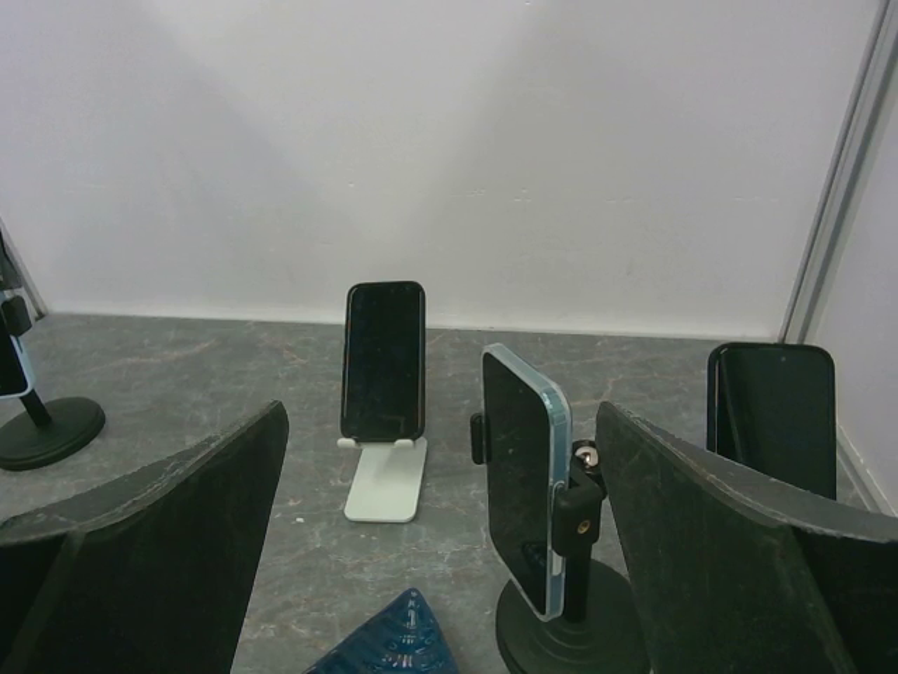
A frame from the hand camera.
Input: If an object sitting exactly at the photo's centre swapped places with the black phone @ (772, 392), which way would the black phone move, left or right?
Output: left
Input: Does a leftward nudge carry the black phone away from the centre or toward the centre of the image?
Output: toward the centre
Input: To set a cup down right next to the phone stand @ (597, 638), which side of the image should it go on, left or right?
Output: right
